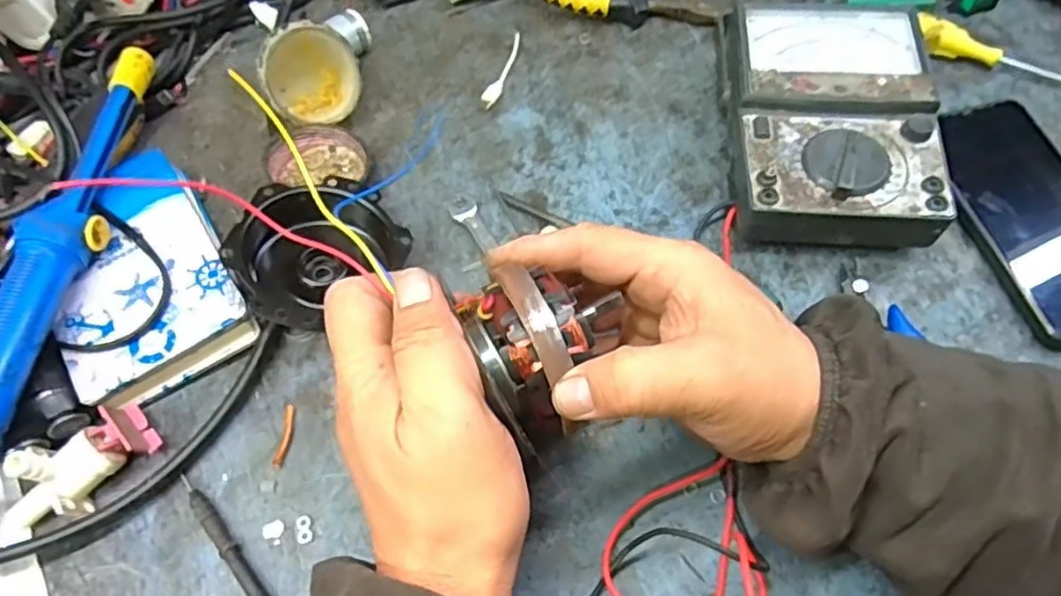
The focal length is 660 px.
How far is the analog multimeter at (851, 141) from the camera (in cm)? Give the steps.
Endpoints: (840, 7), (840, 247)
Physical size ≈ 14.6 cm
Size in pixels = 247 - 7 = 240 px
Depth = focal length * physical size / size in pixels = 660 * 14.6 / 240 = 40.1 cm
